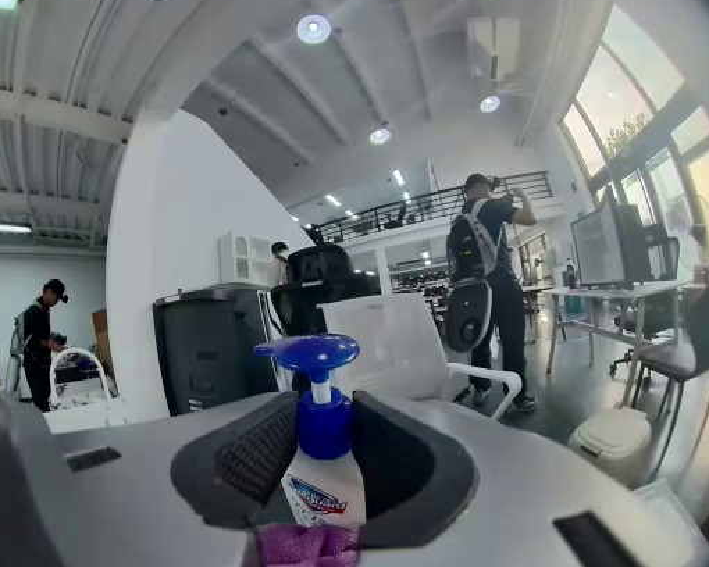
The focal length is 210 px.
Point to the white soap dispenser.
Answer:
(323,477)

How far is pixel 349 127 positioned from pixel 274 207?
388.8cm

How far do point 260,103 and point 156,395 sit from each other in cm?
607.6

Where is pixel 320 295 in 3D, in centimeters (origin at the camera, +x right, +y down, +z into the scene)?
(-14.9, 5.2, 91.3)

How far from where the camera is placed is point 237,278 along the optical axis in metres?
2.213

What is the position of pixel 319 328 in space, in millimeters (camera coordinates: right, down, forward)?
(-161, 209, 944)

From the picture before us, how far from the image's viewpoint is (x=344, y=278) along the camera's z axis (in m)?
0.905

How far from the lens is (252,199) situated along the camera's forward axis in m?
2.884

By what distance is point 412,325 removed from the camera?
0.848 meters

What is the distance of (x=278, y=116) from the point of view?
441.8 centimetres

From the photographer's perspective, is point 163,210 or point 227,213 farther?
point 227,213

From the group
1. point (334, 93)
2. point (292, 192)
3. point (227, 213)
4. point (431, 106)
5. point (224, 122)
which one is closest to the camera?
point (227, 213)

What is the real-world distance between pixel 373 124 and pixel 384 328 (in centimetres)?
657.7

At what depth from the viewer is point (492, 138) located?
460.9cm

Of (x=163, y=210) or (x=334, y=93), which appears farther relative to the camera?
(x=334, y=93)

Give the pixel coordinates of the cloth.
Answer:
[305, 562]

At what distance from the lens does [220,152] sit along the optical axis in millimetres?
2383

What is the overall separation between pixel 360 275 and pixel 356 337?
0.272 meters

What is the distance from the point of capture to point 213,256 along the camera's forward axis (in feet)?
7.009
